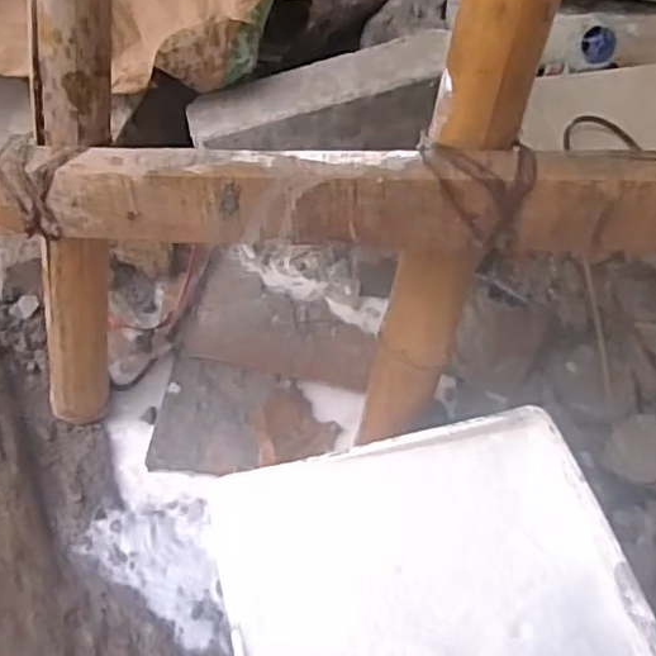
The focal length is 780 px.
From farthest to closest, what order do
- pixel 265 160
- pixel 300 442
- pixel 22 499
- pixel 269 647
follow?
pixel 300 442 > pixel 22 499 > pixel 269 647 > pixel 265 160

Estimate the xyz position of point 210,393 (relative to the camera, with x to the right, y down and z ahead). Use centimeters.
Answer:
(-11.6, 6.2, 76.8)

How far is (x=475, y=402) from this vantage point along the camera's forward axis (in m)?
0.795

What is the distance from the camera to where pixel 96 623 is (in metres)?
0.641

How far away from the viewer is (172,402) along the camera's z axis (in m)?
0.760

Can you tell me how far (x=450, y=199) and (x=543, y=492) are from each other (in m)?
0.275

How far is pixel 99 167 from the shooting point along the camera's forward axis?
1.661 feet

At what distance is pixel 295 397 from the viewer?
30.48 inches

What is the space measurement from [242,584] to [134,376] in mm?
248

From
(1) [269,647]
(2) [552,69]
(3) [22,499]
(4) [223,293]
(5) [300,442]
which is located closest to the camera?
(1) [269,647]

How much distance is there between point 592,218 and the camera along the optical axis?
20.10 inches

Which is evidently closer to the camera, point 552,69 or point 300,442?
point 300,442

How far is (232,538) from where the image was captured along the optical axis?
626mm

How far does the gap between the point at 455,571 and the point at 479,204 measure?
0.964 ft

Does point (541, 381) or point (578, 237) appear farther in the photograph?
point (541, 381)

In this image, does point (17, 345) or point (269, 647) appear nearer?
point (269, 647)

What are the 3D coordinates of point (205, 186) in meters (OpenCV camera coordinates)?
(-0.081, -0.093, 0.504)

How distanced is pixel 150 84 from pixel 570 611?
60.1 cm

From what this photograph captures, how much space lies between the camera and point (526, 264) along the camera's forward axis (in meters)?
0.867

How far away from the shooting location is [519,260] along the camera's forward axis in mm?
867

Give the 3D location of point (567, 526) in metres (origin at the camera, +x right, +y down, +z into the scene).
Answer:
(0.181, 0.149, 0.647)

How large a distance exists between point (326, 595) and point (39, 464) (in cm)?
28.2

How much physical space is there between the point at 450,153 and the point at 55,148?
0.891 ft
